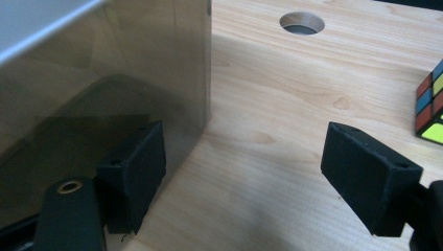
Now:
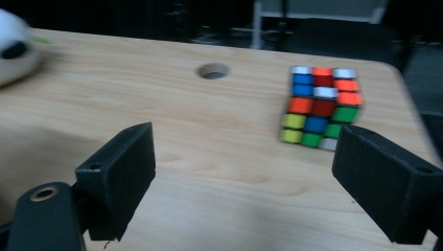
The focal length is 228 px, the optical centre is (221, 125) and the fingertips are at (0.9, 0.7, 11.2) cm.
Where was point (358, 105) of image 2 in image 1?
out of view
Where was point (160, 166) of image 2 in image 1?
[249, 149]
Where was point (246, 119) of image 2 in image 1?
[358, 97]
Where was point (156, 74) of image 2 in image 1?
[227, 21]
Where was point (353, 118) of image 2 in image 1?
out of view
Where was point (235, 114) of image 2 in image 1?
[341, 87]
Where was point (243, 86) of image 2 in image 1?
[347, 48]
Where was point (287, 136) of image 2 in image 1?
[429, 130]
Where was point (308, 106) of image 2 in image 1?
out of view
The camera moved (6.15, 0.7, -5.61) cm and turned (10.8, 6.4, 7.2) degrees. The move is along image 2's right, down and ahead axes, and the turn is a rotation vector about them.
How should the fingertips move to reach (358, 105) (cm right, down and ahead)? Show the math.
Match in image 1: out of view, so can't triangulate
Estimated depth ≈ 17.6 cm
Right of the camera = (x − centre x) × depth / focal length = (358 − 221) × 17.6 / 228 = 10.6 cm
Down from the camera = (y − centre y) × depth / focal length = (105 − 125) × 17.6 / 228 = -1.5 cm
Offset = (right, down, depth) − fingertips = (10.6, -1.5, 17.6) − (0.9, 0.7, 11.2) = (9.7, -2.2, 6.4) cm
Would closing now pinch that exact spot? no
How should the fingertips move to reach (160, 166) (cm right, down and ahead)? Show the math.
Match in image 1: (249, 149)
Lens distortion: small
Without the rotation = (249, 149) rotated by (-10.8, -6.4, -7.2) degrees = (230, 191)
Parallax in x = 230 − 160 = 70 px
Pixels from centre = 230 − 221 = 9 px
Depth = (focal length × move right − pixels from centre × move ahead) / parallax = (228 × 6.15 − 9 × (-5.61)) / 70 = (1402.2 − (-50.49)) / 70 = 1452.69 / 70 = 20.8 cm
Right of the camera = (x − centre x) × depth / focal length = (160 − 221) × 20.8 / 228 = -5.6 cm
Down from the camera = (y − centre y) × depth / focal length = (166 − 125) × 20.8 / 228 = 3.7 cm
Offset = (right, down, depth) − fingertips = (-5.6, 3.7, 20.8) − (0.9, 0.7, 11.2) = (-6.5, 3.0, 9.6) cm
Would closing now pinch that exact spot? no
